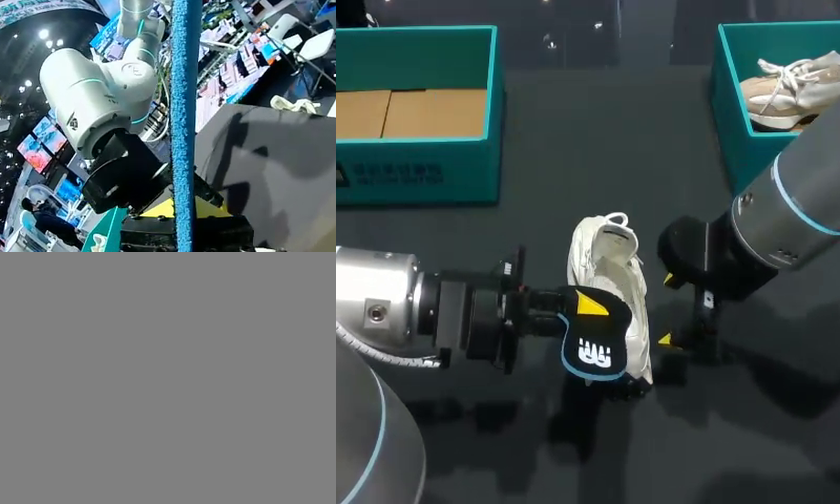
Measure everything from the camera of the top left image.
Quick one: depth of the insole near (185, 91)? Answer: 5.5 cm.
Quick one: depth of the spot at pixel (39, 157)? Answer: 542.3 cm.
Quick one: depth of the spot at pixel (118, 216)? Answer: 61.0 cm.
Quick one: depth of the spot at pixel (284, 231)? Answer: 23.1 cm.
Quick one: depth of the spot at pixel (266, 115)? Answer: 53.0 cm.
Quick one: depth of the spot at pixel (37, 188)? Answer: 473.8 cm.
